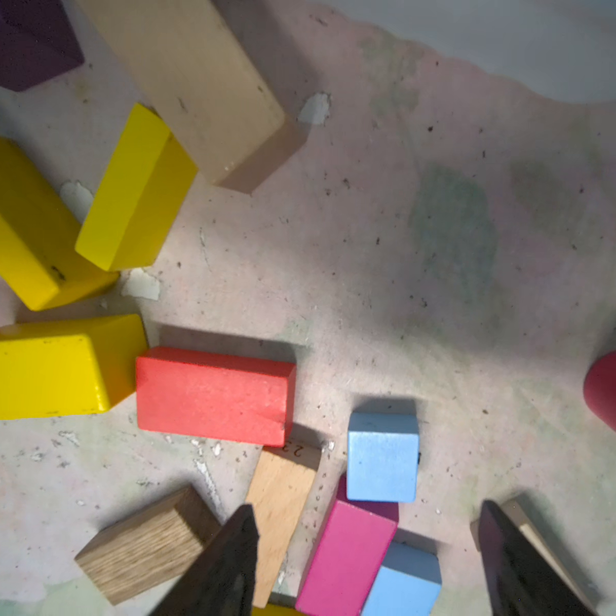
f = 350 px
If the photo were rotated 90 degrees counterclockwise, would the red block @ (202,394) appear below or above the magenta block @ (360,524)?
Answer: Below.
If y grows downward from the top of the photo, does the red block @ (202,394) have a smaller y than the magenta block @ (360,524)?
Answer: Yes.
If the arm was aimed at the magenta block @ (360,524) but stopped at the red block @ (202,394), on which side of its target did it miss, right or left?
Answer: Left.
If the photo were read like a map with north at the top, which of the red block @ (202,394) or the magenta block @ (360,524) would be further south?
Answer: The magenta block.
